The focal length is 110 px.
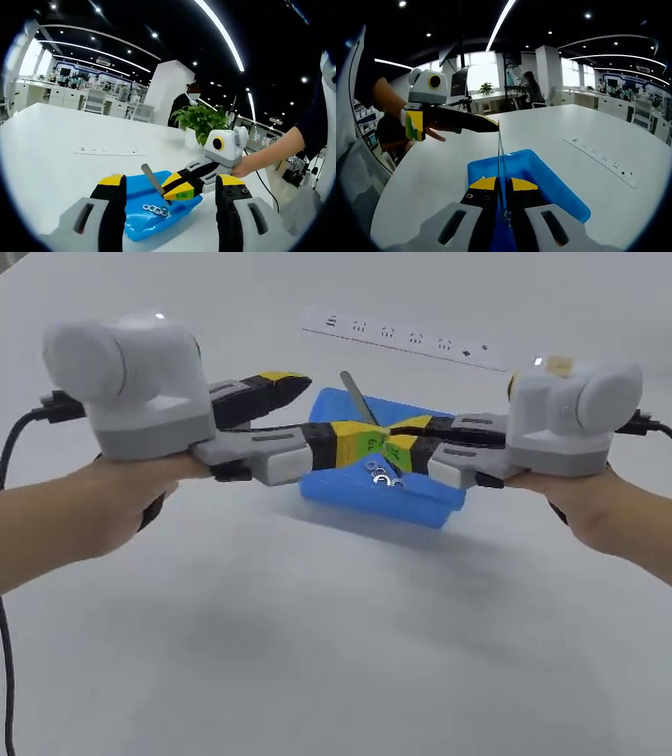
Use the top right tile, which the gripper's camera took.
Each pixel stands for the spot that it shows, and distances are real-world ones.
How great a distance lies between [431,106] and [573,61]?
239.29 inches

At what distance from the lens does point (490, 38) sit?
259.4 cm

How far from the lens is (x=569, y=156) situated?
24.3 centimetres

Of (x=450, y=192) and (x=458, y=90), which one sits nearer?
(x=450, y=192)

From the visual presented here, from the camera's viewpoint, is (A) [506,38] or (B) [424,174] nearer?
(B) [424,174]

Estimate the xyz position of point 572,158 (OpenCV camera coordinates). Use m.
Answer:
(0.167, 0.076, 0.232)

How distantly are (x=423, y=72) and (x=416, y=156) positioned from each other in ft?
0.97

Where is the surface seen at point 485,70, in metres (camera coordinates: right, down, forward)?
(-0.731, -2.264, 3.865)

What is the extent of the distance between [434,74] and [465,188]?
0.731ft

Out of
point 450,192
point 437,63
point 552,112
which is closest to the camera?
point 450,192

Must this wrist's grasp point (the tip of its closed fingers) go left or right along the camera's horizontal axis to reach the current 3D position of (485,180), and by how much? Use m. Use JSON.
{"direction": "left", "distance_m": 0.022}

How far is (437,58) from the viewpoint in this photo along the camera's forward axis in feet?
10.38

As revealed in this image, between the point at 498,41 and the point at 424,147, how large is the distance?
427.2cm

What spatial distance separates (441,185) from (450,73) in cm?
460.4

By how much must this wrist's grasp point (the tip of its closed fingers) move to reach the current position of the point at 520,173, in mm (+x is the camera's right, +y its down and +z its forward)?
(27, 30, 85)

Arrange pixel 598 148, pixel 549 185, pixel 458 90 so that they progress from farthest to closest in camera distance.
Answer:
pixel 458 90 > pixel 598 148 > pixel 549 185

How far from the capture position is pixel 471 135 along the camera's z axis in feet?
1.38

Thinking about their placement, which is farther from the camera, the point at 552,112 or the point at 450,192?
the point at 552,112

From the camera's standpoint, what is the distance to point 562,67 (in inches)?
153.44

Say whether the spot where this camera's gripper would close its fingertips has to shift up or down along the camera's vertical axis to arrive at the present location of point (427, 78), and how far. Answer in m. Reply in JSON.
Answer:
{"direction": "up", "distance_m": 0.149}

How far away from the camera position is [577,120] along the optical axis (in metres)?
0.47

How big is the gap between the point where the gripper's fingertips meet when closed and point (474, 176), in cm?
7.3

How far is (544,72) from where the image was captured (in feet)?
11.77

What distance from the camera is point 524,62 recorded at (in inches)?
156.62

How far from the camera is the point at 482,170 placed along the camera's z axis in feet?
0.61

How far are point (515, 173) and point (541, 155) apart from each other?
9.5 centimetres

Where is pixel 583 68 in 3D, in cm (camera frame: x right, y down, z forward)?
(411.9, -310.7, 412.1)
